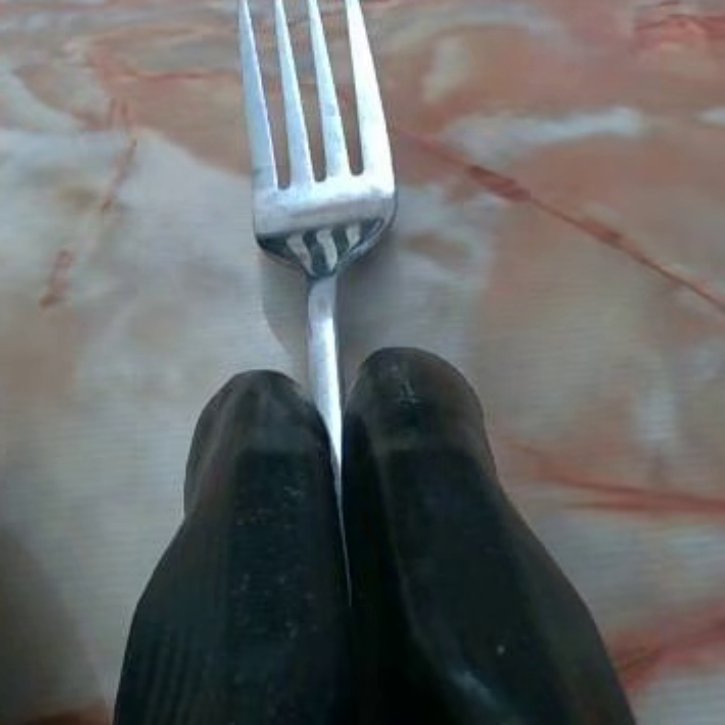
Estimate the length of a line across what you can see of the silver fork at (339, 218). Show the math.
Real span ~ 2.4 cm
Opposite edges: (254, 225), (394, 214)
Span in the image = sqrt((394 - 254)**2 + (225 - 214)**2) = 140 px
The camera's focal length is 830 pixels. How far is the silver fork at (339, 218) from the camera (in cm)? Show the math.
Distance = focal length * real span / span in the image = 830 * 2.4 / 140 = 14.2 cm
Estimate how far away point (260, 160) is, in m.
0.148
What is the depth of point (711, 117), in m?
0.159
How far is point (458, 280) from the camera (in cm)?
13.8
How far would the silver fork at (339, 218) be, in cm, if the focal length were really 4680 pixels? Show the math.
Distance = focal length * real span / span in the image = 4680 * 2.4 / 140 = 80.2 cm
